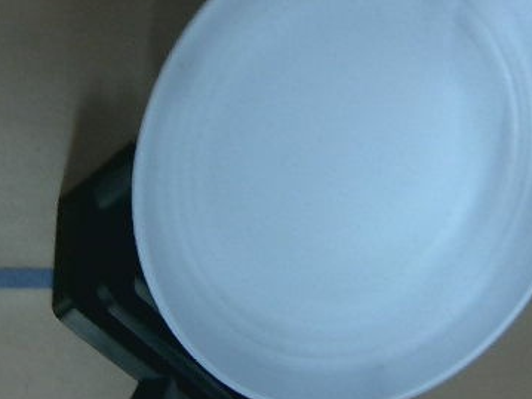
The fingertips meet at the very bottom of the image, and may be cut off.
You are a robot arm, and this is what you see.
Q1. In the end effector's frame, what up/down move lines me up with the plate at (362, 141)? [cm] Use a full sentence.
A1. In the tool frame, the vertical correction needed to align with the plate at (362, 141) is 4.3 centimetres up.

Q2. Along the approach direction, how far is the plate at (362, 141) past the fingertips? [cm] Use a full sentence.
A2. The remaining forward travel before the fingers are even with the plate at (362, 141) is 14.4 centimetres.

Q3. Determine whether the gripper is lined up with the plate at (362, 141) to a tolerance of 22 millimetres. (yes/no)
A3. no

